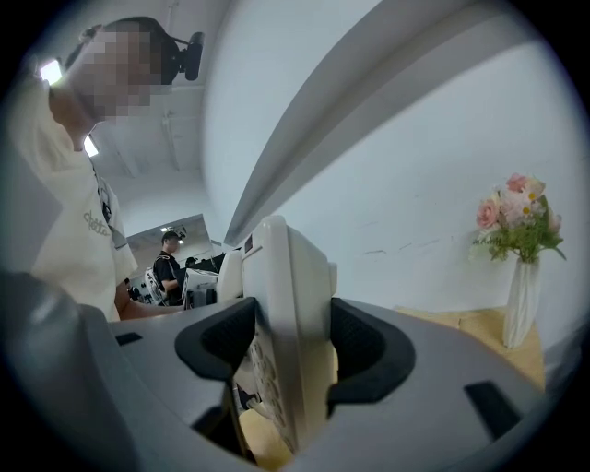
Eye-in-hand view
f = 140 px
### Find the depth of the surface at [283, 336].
approximately 2.7 inches

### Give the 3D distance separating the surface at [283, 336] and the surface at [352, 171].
approximately 18.8 inches

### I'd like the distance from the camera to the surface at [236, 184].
approximately 33.8 inches

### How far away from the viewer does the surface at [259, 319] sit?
approximately 3.3 inches

